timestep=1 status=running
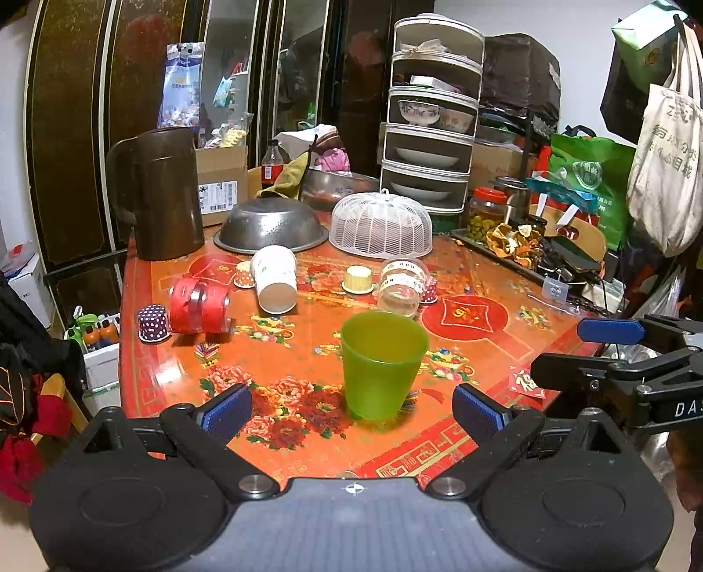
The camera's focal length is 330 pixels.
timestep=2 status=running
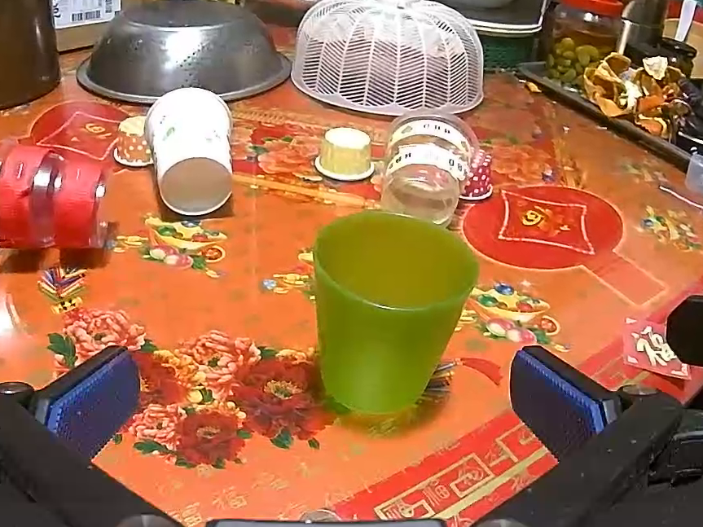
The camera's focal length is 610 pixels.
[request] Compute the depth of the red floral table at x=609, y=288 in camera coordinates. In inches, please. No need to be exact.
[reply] 16 inches
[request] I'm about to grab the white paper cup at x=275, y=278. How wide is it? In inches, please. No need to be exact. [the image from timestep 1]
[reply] 2 inches
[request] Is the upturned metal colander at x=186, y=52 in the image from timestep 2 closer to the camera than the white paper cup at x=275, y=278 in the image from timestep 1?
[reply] no
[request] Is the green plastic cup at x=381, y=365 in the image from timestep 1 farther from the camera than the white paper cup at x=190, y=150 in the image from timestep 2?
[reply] no
